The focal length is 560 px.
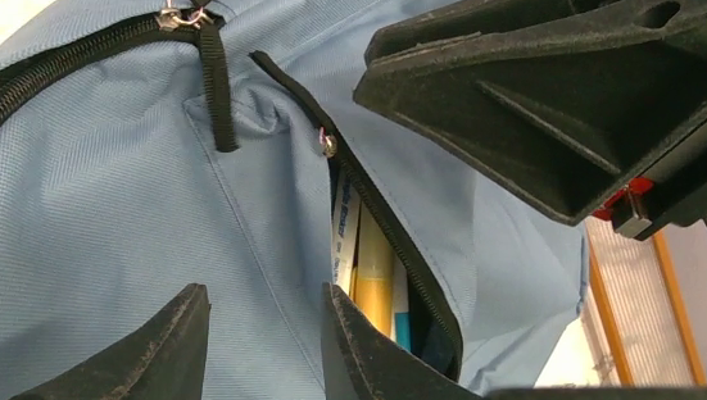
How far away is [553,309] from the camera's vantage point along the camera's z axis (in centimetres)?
37.7

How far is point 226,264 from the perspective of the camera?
8.98 inches

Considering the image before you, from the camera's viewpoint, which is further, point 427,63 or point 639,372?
point 639,372

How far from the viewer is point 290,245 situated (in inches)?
9.49

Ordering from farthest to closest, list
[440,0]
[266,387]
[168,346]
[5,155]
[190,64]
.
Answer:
[440,0]
[266,387]
[190,64]
[5,155]
[168,346]

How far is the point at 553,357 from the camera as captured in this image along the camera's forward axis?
532 mm

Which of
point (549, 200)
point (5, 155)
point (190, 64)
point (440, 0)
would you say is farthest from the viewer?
point (440, 0)

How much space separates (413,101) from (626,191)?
0.229ft

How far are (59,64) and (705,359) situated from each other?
807 millimetres

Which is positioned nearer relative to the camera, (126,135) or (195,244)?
(126,135)

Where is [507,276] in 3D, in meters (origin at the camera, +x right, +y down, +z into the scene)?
(0.089, 0.045, 0.335)

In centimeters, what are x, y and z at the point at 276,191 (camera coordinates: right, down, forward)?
(-3.3, -0.3, 23.6)

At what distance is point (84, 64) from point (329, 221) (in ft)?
0.355

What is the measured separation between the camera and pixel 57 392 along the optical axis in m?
0.072

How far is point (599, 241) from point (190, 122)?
0.524 meters

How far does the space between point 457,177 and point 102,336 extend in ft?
0.569

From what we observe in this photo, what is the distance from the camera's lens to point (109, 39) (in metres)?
0.176

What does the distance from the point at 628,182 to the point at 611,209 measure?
1.2 cm

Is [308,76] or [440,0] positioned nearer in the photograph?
[308,76]

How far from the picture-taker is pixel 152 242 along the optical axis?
0.202m

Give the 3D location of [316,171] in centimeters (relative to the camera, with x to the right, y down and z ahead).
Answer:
(-1.6, -1.2, 23.0)

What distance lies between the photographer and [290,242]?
0.791 ft

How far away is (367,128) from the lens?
24.5 centimetres
